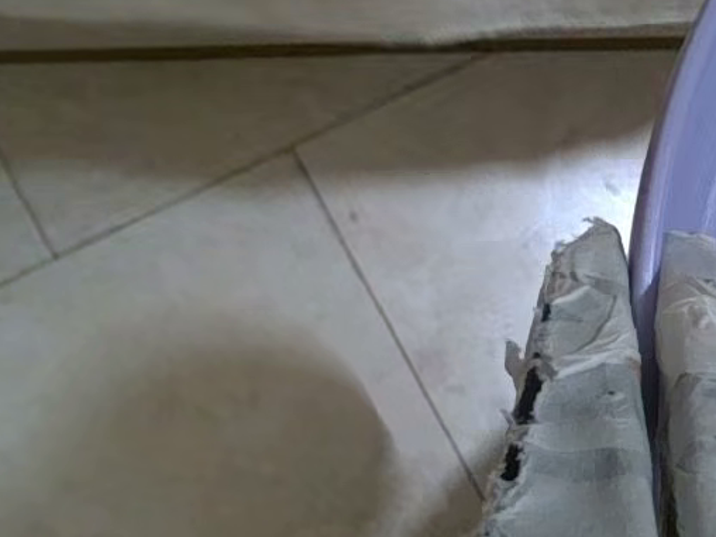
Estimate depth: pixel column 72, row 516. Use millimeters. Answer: It's roughly 681mm from the lens.
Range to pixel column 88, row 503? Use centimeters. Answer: Its depth is about 68.2cm.
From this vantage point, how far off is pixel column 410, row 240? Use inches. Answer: Maybe 27.3in.
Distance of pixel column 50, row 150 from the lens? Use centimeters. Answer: That's 70.3cm.
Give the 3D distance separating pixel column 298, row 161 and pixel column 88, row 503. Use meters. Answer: 0.281m or so.
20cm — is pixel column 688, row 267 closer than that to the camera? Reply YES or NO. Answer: YES
